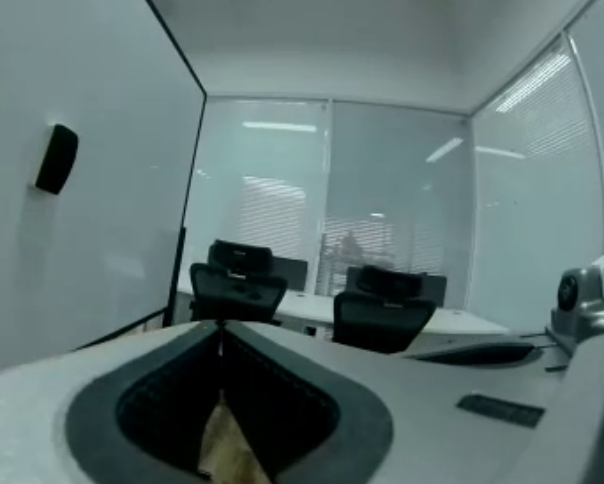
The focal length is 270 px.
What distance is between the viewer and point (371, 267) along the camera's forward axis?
1.360m

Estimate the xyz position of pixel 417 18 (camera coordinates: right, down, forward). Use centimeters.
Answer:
(137.4, -219.2, 223.8)

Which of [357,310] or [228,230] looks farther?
[228,230]

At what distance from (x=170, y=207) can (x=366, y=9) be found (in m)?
2.897

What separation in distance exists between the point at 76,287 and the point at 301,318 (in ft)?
4.412

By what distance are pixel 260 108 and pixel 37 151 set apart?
7.065 feet

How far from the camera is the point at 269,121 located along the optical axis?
84.57 inches

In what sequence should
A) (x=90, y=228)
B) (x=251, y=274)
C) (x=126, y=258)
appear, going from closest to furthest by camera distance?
(x=90, y=228) → (x=126, y=258) → (x=251, y=274)

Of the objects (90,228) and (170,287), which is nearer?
(90,228)

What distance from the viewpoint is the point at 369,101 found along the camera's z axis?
215.3 cm

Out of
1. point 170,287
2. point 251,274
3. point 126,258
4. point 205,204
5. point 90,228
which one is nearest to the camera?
point 90,228

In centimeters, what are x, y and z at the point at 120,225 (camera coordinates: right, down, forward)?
(-43.3, -2.8, 54.7)

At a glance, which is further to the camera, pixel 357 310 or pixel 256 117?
pixel 256 117

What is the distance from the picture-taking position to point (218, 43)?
7.131 feet

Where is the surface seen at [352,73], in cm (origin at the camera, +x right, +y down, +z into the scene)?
(55.7, -154.8, 228.0)

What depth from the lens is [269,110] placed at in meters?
2.148

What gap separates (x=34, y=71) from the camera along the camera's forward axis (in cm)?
21.1

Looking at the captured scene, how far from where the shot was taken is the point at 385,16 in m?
2.227

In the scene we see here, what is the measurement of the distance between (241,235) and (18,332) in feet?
6.192

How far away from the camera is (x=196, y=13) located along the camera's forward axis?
2.130m

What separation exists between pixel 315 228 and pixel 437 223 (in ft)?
3.270

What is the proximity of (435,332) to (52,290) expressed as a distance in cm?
185.9

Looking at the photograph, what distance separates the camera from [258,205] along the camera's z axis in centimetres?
215.2
